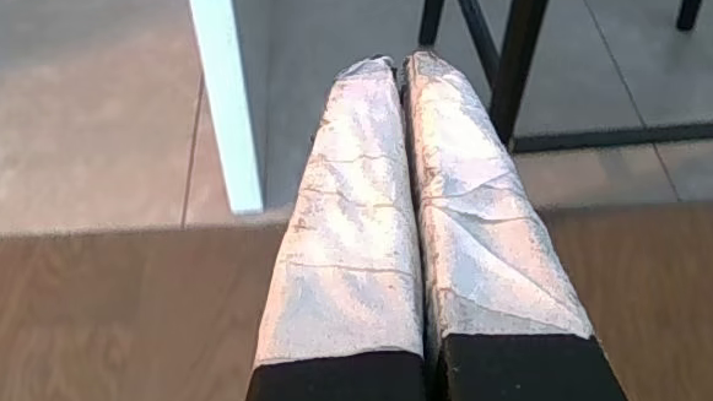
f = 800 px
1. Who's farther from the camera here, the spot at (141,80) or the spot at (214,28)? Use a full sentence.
Ranking the spot at (141,80) and the spot at (214,28) by depth, the farther comes out as the spot at (141,80).
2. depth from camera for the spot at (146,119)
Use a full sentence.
Relative to the camera, the spot at (146,119) sits at a depth of 112.0 cm.
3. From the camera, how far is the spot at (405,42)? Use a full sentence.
The estimated depth of the spot at (405,42) from the camera is 124.4 cm.
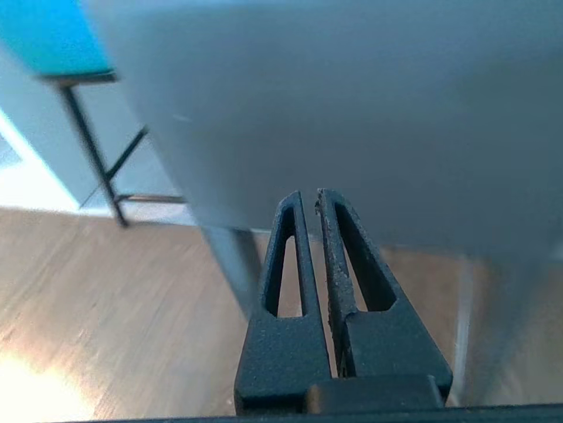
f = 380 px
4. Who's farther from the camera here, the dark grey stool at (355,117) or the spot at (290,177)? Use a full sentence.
Ranking the dark grey stool at (355,117) and the spot at (290,177) by depth, the farther comes out as the spot at (290,177).
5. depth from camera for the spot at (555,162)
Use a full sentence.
Relative to the camera, the spot at (555,162) sits at a depth of 23.7 cm.
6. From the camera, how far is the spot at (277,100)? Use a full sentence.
The estimated depth of the spot at (277,100) from the camera is 28.2 cm.
